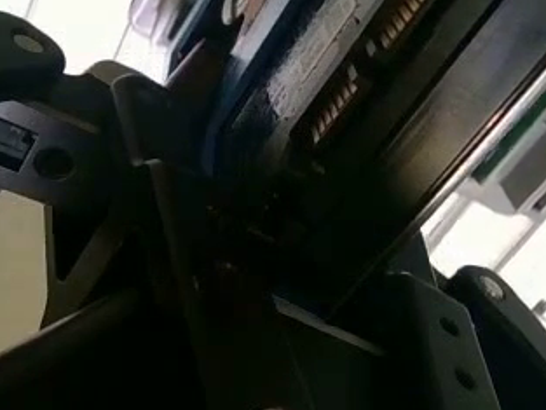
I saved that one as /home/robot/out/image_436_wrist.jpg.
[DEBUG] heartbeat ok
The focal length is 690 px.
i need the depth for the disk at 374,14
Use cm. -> 9.7
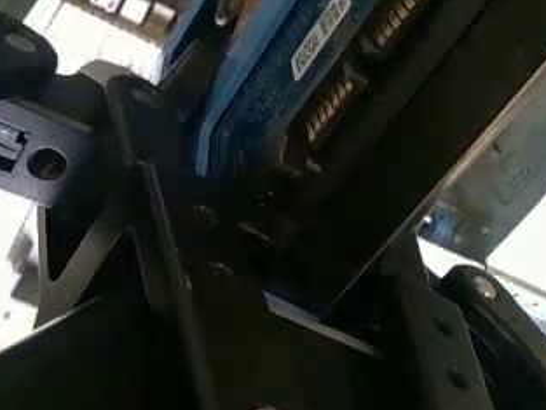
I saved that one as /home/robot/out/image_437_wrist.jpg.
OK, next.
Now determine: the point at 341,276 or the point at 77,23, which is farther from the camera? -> point at 77,23
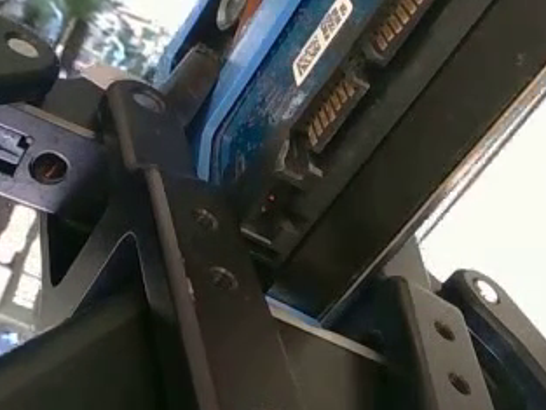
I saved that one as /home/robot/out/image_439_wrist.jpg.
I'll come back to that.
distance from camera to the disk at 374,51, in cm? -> 9.2
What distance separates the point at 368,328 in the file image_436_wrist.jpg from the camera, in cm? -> 10.5
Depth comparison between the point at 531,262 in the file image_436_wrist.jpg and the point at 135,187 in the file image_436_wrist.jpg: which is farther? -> point at 531,262 in the file image_436_wrist.jpg
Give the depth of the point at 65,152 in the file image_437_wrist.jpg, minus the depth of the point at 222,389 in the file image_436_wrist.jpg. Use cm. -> 3.4
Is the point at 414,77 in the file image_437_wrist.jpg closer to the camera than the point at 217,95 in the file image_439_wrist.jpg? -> Yes.
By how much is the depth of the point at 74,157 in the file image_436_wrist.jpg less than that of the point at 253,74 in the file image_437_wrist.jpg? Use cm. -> 2.0
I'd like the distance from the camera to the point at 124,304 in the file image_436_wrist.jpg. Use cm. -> 8.0
